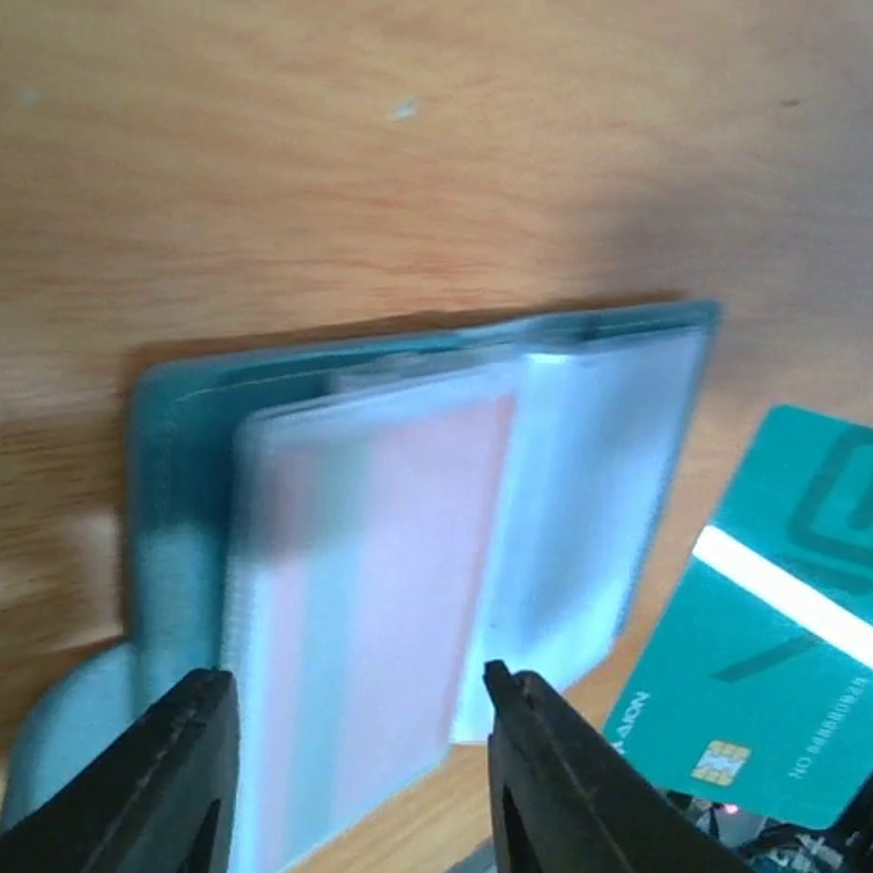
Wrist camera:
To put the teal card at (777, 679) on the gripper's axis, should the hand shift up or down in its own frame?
down
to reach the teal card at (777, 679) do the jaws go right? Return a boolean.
true
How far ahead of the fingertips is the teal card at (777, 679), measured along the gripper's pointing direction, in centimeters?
~4.1 centimeters
